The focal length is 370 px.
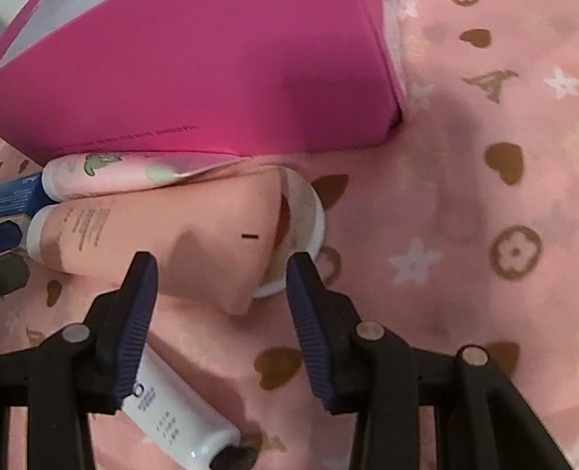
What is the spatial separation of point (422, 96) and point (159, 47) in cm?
11.7

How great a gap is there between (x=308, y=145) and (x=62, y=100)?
0.433 ft

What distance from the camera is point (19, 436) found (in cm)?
15.4

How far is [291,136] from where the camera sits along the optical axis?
162 millimetres

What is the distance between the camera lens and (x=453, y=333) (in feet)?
0.374

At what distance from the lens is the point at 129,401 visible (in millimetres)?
129

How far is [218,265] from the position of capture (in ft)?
0.448

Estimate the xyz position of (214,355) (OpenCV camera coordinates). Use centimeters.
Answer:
(-2.9, 5.0, 14.4)

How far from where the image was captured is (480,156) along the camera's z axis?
13.4cm

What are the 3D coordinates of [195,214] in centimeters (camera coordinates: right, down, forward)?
(-3.8, -0.8, 14.7)

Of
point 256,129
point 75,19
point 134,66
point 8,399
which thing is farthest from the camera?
point 256,129

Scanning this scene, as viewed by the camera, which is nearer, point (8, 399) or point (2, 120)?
point (8, 399)

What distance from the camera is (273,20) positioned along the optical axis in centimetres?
10.0

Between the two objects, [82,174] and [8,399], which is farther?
[82,174]

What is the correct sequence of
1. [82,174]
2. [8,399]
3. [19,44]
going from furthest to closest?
[19,44] → [82,174] → [8,399]

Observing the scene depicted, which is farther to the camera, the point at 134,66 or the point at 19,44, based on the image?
the point at 19,44

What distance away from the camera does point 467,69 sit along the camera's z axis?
0.150 meters

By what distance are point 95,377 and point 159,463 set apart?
0.293 feet

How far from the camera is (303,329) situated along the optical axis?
0.326ft

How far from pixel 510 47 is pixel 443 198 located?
0.092m

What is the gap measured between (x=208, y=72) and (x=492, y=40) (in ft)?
0.472

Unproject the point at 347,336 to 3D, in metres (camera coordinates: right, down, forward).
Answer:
(0.014, 0.024, 0.086)

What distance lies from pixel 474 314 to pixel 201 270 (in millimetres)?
101
